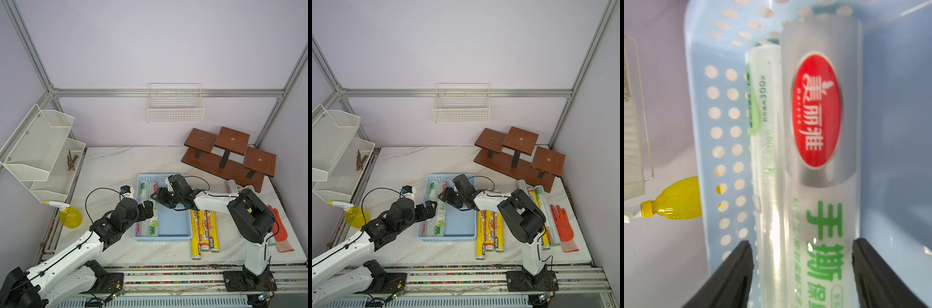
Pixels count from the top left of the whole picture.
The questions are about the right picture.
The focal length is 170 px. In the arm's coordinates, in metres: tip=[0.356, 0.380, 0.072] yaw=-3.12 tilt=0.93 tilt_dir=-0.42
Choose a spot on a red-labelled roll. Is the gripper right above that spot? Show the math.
Red-labelled roll: pixel (821, 106)
Going straight down, the gripper lands at: (804, 248)
Offset right in the image ~ 0.006 m
Offset up in the image ~ 0.072 m
Image right, in the arm's axes = (cos(yaw), sin(yaw)) = (cos(-3.12), sin(-3.12)) = (-1.000, -0.022)
Image up, in the arm's axes = (-sin(yaw), cos(yaw)) = (0.022, -1.000)
Move = offset right * image right + offset up * image up = 0.006 * (-1.000, -0.022) + 0.072 * (0.022, -1.000) = (-0.004, -0.072) m
Target = tip + move = (0.356, 0.380) + (-0.004, -0.072) = (0.352, 0.308) m
Length of the move = sqrt((-0.004)**2 + (-0.072)**2) = 0.072 m
Lined up (within 0.02 m)? 0.072 >= 0.02, so no
